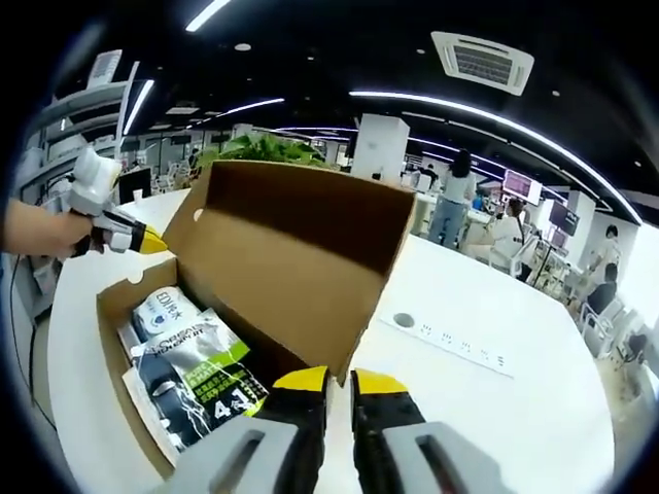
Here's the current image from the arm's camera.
camera to the point at (334, 128) distance pls
Answer: Roughly 5190 millimeters.
For the point at (446, 337) and the point at (344, 278), whose distance to the camera is larger?
Answer: The point at (446, 337).
Let me know whether the point at (457, 270) is farther from the camera than 1000 millimeters. (yes/no)
Answer: No.
